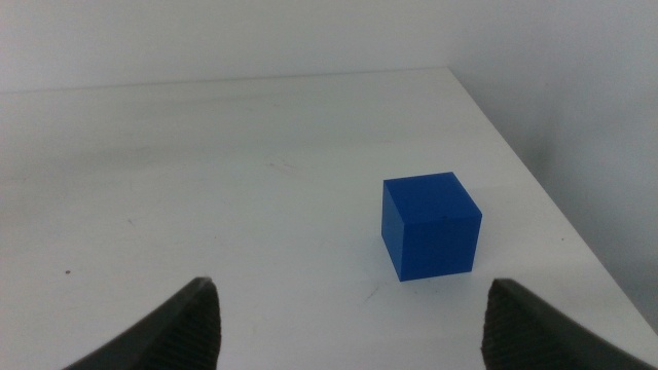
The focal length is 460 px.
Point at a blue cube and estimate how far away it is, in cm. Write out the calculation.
Position in the image: (430, 223)
Endpoints: (425, 175), (438, 275)
Span in pixels = √((438 - 425)² + (275 - 175)²) = 101 px
Actual span ≈ 6.9 cm
Distance = focal length · actual span / span in pixels = 460 · 6.9 / 101 = 31.4 cm
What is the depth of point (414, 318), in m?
0.29
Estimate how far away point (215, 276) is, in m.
0.32
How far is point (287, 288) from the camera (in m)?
0.31
